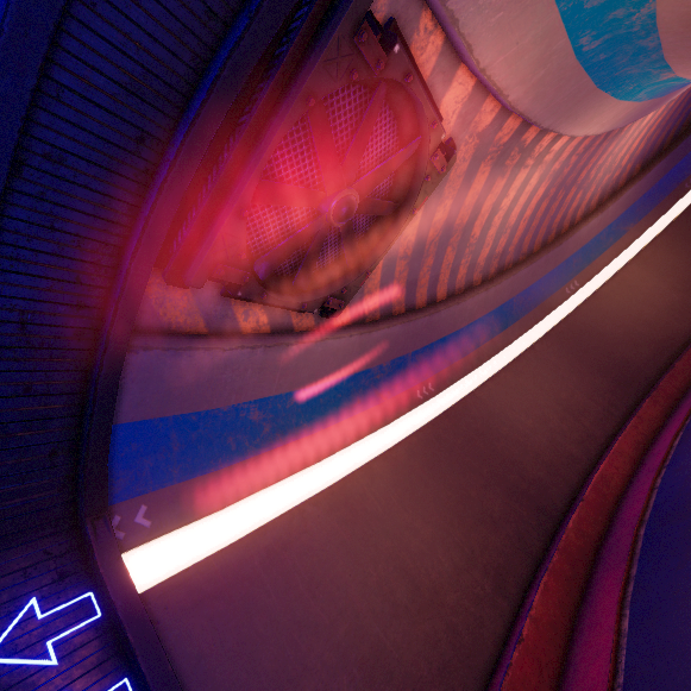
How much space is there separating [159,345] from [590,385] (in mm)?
23350

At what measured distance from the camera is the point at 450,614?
10565mm

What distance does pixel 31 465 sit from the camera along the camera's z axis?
6.11 m

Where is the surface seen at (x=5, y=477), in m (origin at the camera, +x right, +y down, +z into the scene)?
(-5.30, 2.06, 5.83)

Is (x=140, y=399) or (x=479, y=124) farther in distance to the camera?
(x=479, y=124)

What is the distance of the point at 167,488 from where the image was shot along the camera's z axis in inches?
325

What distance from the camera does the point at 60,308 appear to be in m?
5.92

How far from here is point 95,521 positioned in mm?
6600

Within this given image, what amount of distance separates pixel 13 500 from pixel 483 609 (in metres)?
12.0

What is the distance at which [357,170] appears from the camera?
27.5ft

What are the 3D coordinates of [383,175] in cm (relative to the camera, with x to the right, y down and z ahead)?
(86, -391, 883)

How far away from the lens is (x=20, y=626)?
17.4 ft

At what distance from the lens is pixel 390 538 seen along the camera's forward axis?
38.0 feet

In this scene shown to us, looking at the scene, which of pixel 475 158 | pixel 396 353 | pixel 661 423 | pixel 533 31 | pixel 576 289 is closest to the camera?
pixel 533 31

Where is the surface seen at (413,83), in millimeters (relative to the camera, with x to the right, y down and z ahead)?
(1272, -4940, 7286)

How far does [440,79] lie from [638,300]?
2585cm

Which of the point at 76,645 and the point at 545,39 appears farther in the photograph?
the point at 545,39

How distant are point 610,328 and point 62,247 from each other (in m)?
29.5

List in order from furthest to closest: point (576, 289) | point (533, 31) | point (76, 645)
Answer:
point (576, 289) > point (533, 31) > point (76, 645)

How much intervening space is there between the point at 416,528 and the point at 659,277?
2770 centimetres

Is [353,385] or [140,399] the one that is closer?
[140,399]

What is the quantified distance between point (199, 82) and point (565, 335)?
999 inches

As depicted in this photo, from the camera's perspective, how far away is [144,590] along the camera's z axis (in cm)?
734
